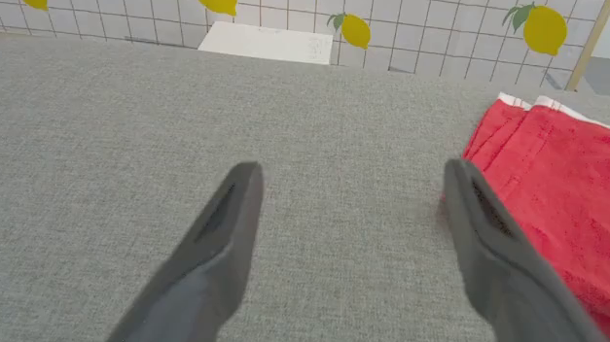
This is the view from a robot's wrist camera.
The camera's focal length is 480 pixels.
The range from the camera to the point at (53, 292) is 8 inches.
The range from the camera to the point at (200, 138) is 11 inches.
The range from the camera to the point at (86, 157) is 10 inches.
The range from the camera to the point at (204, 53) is 15 inches.
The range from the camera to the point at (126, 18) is 35 inches.
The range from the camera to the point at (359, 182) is 10 inches.
